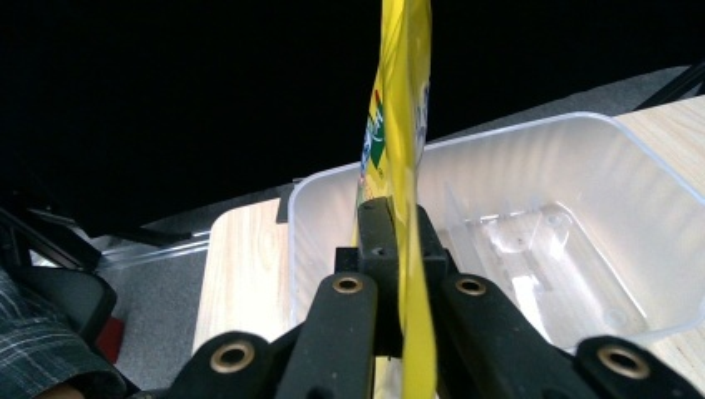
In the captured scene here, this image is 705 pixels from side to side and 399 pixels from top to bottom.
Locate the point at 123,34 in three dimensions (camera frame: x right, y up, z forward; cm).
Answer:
(-43.6, 31.7, 68.6)

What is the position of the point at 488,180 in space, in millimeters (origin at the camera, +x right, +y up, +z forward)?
(116, 16, 308)

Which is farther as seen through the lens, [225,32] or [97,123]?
[97,123]

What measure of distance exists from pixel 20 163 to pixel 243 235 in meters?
0.890

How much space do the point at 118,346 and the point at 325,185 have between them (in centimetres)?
108.0

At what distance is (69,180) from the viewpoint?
92.6 cm

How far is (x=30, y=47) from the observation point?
685 millimetres

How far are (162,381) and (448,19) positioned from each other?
1.130 metres

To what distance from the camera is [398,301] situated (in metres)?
0.076

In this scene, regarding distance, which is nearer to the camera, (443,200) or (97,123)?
(443,200)

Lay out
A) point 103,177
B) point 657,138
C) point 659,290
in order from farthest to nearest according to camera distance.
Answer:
point 103,177 > point 657,138 > point 659,290

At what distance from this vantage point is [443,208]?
0.319 m

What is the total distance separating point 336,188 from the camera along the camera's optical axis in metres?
0.279

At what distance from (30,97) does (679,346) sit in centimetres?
107.4

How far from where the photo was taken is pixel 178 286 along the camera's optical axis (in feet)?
3.642

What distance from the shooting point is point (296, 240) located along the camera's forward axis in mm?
250

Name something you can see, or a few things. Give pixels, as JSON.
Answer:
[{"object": "clear tub", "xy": [532, 241]}]

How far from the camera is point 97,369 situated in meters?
0.212
